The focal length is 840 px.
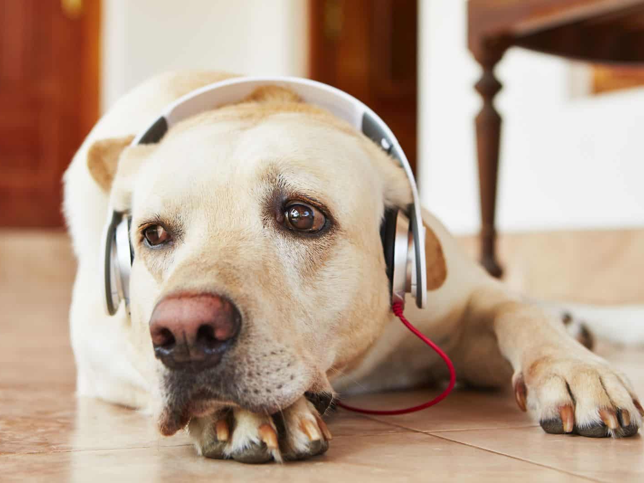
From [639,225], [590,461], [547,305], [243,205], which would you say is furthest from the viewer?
[639,225]

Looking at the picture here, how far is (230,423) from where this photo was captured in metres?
1.14

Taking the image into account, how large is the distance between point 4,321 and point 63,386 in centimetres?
211

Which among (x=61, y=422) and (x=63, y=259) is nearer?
(x=61, y=422)

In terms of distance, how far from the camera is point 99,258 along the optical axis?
1.72m

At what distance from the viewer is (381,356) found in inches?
66.3

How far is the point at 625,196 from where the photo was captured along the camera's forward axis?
13.1 ft

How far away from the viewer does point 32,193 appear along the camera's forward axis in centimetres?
802

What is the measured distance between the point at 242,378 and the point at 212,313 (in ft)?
0.34

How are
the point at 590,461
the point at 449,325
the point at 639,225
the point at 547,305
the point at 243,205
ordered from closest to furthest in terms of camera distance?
the point at 590,461 → the point at 243,205 → the point at 449,325 → the point at 547,305 → the point at 639,225

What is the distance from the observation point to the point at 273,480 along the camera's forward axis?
100 cm

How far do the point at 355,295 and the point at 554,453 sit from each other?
0.41 m

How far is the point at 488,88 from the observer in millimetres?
3004

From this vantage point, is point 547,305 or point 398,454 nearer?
point 398,454

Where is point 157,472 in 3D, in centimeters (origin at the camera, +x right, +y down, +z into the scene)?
(-21, 29, 106)

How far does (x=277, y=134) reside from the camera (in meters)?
1.42

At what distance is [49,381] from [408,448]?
3.85 feet

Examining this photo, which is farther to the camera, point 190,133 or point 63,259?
point 63,259

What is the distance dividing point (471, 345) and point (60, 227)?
6.86m

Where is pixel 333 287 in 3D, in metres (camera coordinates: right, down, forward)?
(0.02, 0.07, 1.34)

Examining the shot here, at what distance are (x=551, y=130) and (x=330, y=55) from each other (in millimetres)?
3205

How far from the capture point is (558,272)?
428cm

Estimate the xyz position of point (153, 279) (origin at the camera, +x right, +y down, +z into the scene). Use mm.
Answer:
(-279, 63, 1391)
